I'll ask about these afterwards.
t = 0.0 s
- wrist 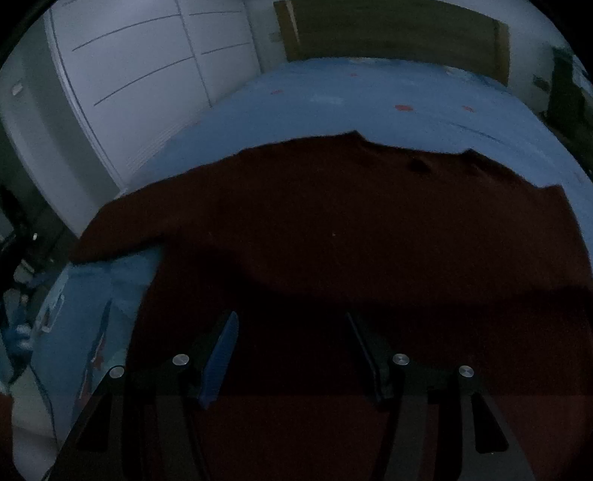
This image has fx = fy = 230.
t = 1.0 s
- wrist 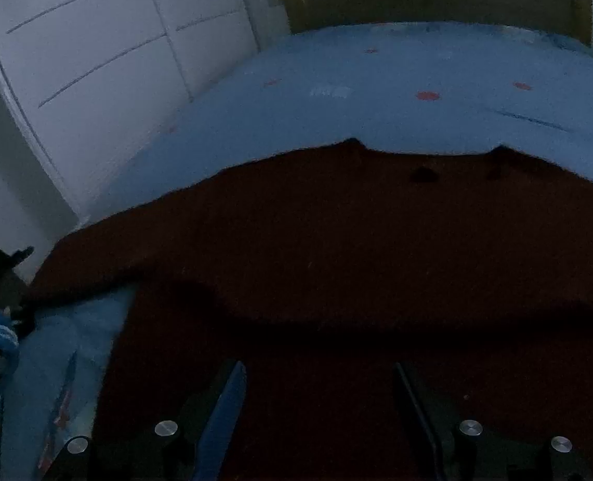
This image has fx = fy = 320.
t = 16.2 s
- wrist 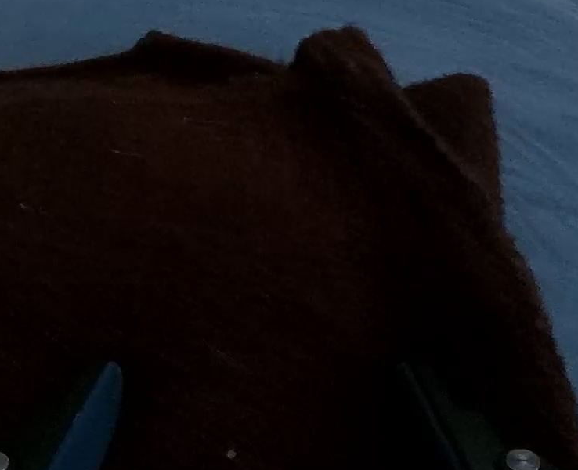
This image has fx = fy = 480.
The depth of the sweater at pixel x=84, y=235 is 14 centimetres.
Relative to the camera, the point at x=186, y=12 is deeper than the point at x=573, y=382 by 16 centimetres.
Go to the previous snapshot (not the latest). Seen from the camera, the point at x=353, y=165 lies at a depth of 33 centimetres.
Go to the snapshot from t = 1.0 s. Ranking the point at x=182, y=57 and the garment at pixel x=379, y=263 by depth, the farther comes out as the point at x=182, y=57.
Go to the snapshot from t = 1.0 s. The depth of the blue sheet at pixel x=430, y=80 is 55 centimetres.
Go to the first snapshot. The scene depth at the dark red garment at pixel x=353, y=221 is 19 centimetres.
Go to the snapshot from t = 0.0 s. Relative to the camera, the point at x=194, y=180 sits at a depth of 30 centimetres.
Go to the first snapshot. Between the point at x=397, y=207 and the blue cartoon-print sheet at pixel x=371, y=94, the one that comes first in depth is the point at x=397, y=207.
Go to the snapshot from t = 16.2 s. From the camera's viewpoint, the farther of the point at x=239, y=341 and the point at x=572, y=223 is the point at x=572, y=223.
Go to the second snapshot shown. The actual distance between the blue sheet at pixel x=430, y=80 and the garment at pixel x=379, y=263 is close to 51 centimetres.
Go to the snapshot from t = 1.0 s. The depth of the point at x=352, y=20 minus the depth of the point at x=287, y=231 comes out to 106 centimetres.
